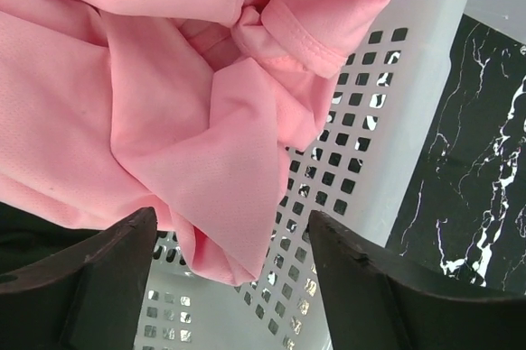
Figure out the distance from the fingertips to the pink cloth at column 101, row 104. (in centimeters) No need to be exact. Digits only. -> 8
Would the gripper have to move left or right to meet the white lattice basket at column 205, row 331? -> left
